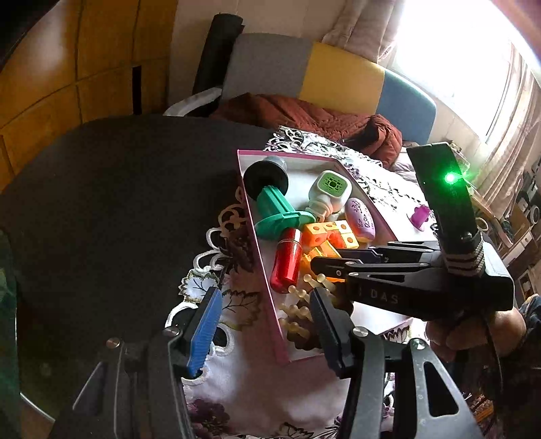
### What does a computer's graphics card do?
It processes and produces the images shown on the screen.

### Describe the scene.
A shallow, pink-edged box of small colourful objects sits on a patterned cloth beside a large dark surface with a curved edge. A person's hand at the right holds a black gripper device with a green light, reaching into the box. Behind are a padded panel in grey, yellow and blue, a rust-coloured cloth and a bright window with curtains.

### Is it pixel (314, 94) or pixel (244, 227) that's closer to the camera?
pixel (244, 227)

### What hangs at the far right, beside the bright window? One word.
Curtain

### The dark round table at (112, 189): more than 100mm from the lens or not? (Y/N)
Y

